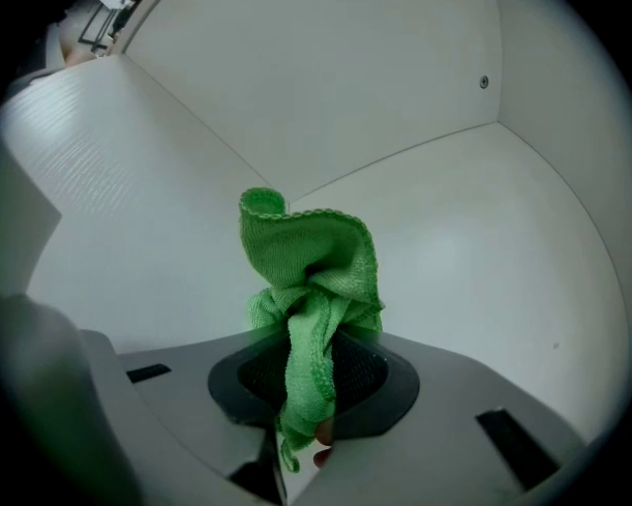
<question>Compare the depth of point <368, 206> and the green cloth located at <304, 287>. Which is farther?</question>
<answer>point <368, 206></answer>
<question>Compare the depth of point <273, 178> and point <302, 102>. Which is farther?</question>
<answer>point <273, 178></answer>
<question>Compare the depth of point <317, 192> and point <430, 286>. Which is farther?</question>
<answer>point <317, 192></answer>
